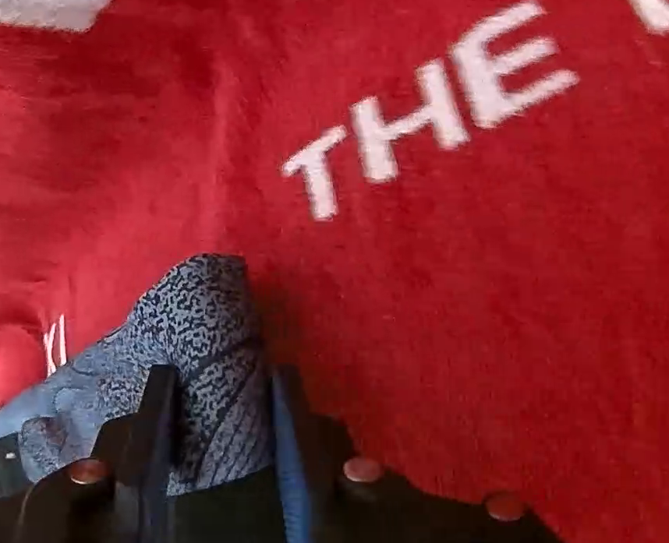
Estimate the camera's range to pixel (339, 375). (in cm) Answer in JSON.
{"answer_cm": 13.9}
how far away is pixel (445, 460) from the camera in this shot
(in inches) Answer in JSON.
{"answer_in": 4.5}
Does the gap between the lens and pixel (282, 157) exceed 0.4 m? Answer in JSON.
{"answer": false}
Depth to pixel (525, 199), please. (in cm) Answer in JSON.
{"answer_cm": 10.5}
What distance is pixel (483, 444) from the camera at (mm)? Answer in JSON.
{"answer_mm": 109}
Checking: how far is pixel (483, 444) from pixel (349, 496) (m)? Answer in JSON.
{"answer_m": 0.045}
